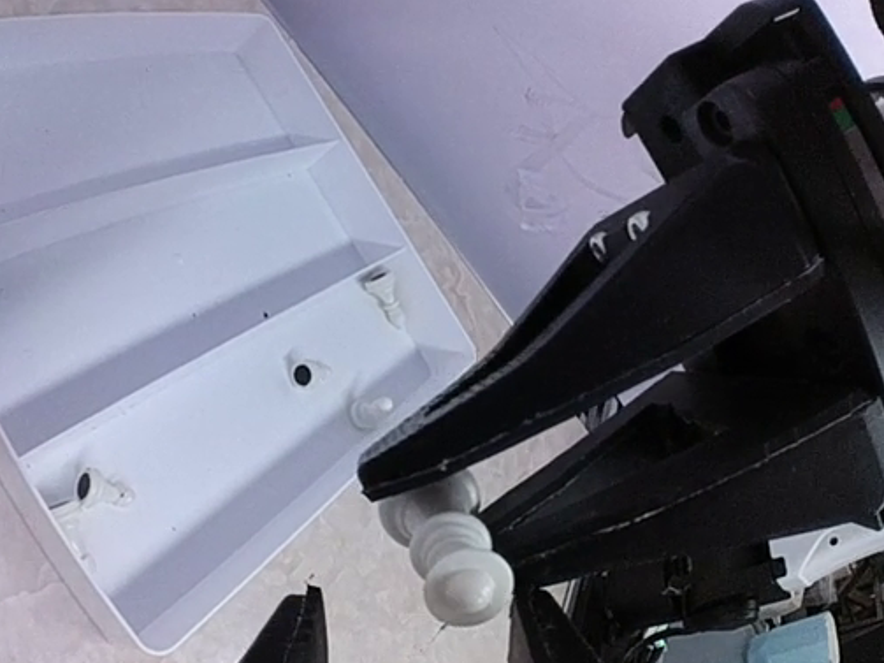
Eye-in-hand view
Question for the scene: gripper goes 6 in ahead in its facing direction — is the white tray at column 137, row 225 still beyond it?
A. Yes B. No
A
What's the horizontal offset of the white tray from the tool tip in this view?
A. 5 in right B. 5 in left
B
